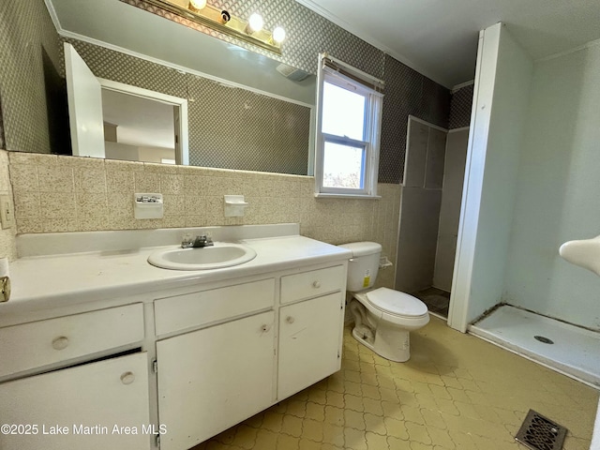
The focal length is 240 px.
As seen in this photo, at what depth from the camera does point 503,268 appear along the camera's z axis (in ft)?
7.70

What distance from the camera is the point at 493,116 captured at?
1.79 m

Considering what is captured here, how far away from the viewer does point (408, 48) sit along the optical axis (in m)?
2.00

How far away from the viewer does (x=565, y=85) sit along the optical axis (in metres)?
2.00

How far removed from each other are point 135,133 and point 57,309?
0.83m

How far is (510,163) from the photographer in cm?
210

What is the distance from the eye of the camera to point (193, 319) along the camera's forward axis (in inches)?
34.3

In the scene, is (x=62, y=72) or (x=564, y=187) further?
(x=564, y=187)

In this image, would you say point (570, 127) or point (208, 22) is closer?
point (208, 22)

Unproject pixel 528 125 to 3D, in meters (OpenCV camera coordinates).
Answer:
(2.07, -0.90, 2.19)

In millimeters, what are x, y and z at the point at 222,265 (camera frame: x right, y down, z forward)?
(-296, 156, 925)

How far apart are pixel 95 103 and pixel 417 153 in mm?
2474

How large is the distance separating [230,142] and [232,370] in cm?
116

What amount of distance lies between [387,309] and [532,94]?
2.36 m

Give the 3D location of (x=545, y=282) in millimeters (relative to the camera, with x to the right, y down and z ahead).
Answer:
(2199, 517, 2170)

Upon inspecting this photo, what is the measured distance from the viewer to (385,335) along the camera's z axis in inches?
66.2

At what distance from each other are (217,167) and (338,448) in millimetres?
1480

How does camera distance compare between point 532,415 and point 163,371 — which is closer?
point 163,371

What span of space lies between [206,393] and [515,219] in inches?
112

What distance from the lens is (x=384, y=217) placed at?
7.36ft

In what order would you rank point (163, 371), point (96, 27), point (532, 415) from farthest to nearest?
point (532, 415) → point (96, 27) → point (163, 371)

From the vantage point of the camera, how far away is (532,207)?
86.9 inches

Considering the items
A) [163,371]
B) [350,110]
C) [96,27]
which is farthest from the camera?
[350,110]
